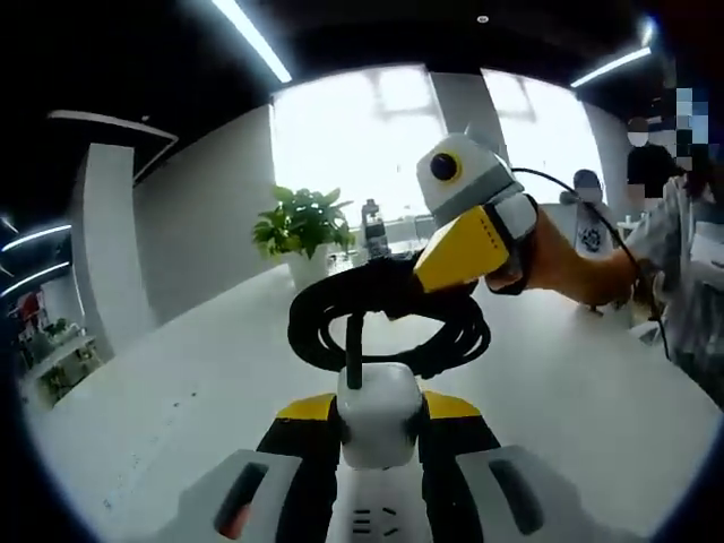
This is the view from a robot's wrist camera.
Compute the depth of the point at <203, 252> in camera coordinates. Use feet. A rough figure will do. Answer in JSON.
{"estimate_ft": 7}
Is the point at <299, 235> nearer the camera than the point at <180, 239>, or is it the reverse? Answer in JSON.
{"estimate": "point at <299, 235>"}
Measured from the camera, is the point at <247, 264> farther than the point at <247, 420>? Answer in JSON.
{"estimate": true}
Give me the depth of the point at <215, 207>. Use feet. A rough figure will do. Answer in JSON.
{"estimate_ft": 7}
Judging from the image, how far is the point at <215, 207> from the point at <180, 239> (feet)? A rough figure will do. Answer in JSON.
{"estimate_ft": 2}
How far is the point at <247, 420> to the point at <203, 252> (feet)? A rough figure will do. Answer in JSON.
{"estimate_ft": 9}
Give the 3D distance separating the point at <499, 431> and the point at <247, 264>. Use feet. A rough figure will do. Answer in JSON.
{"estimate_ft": 8}
